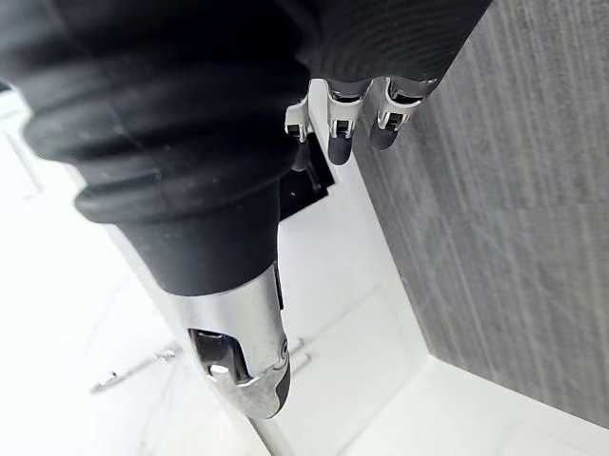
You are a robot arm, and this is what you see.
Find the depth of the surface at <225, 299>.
6.5cm
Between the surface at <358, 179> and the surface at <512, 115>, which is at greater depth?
the surface at <358, 179>
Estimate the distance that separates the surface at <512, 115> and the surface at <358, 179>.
49.5cm
